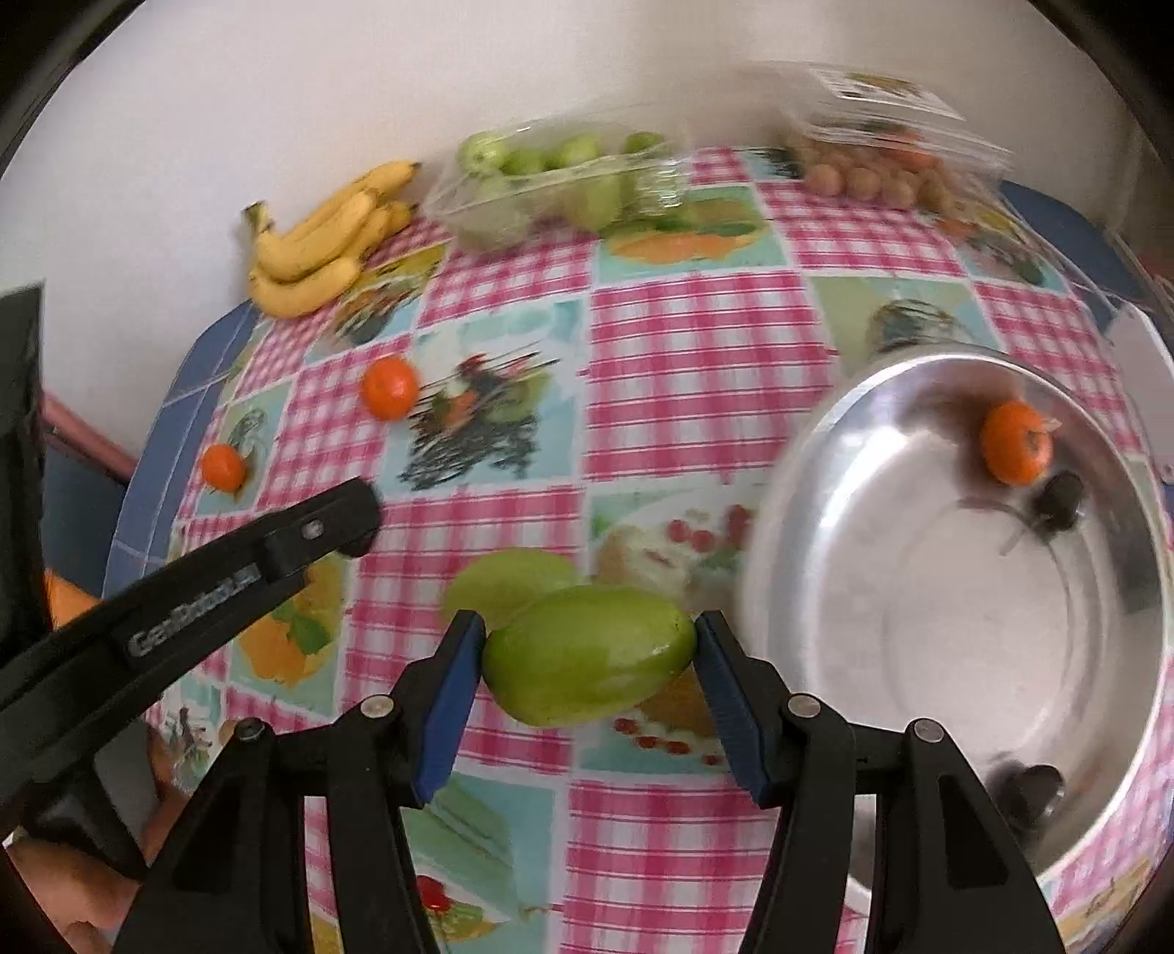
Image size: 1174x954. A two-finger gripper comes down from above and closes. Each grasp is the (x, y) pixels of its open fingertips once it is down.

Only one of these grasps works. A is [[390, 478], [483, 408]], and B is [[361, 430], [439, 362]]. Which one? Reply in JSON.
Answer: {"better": "B", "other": "misses"}

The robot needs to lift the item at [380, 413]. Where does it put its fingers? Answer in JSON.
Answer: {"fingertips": [[367, 434], [433, 363]]}

